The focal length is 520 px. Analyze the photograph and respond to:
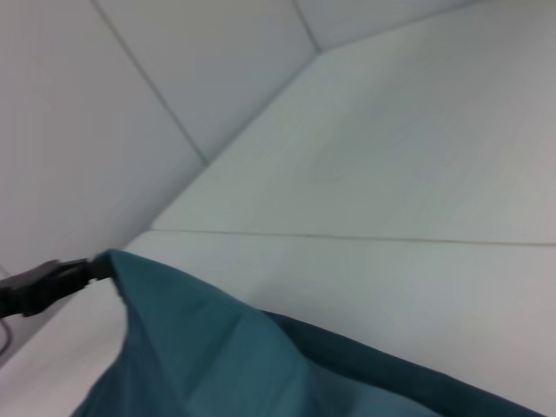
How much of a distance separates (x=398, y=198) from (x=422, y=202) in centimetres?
3.6

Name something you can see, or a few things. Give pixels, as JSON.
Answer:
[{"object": "shirt", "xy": [226, 356]}]

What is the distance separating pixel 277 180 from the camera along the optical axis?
774mm

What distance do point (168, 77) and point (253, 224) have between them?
392mm

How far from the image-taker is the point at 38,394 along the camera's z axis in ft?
2.12

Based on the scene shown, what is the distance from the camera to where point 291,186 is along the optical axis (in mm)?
733

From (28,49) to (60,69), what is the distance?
0.05m

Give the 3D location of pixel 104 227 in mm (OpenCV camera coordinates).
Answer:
(-304, 28, 901)

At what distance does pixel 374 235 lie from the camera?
534 mm

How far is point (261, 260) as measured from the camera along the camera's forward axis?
0.62 meters

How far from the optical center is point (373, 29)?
3.514 ft

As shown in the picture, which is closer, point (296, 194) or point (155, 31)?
point (296, 194)

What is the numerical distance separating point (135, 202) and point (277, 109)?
330 mm

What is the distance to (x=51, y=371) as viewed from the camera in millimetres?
679

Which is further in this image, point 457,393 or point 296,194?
point 296,194

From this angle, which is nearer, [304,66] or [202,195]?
[202,195]

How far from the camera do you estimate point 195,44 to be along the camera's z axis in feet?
3.20

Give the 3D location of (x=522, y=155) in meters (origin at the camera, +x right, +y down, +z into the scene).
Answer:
(0.230, -0.053, 0.511)
